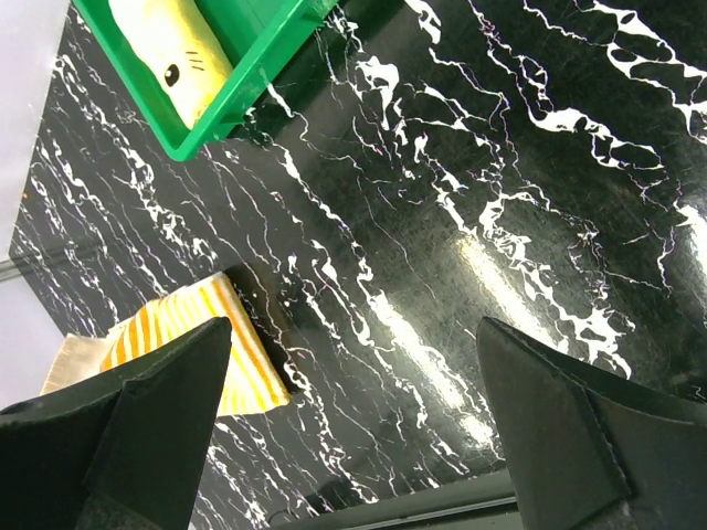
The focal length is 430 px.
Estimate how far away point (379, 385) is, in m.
0.456
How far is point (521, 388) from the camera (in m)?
0.110
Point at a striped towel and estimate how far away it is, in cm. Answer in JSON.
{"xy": [188, 315], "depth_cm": 51.8}
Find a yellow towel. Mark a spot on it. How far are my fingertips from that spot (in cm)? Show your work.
Where the fingertips would meet: pixel (352, 326), depth ≈ 14.9 cm
Yellow towel: pixel (177, 55), depth ≈ 36.9 cm
Ahead = object depth − fingertip depth = 36.9 − 14.9 = 22.0 cm
Right of the fingertips ≈ -15.4 cm
Down from the fingertips ≈ -20.4 cm
Distance = √(ahead² + right² + down²) = √(22.0² + (-15.4)² + (-20.4)²) = 33.7 cm
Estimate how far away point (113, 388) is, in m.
0.085
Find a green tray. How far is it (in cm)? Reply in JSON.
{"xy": [238, 94], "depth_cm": 35.4}
